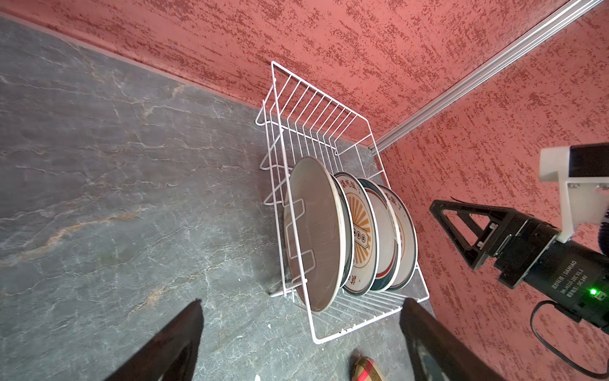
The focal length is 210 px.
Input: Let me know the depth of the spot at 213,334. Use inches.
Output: 10.9 in.
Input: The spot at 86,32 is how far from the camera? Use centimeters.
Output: 33.1 cm.
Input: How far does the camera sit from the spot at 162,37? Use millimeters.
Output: 361 mm.
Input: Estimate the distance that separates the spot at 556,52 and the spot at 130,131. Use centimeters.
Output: 97.5 cm.
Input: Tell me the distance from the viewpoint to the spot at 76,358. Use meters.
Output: 0.200 m.
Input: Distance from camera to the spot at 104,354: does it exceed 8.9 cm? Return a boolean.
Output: True
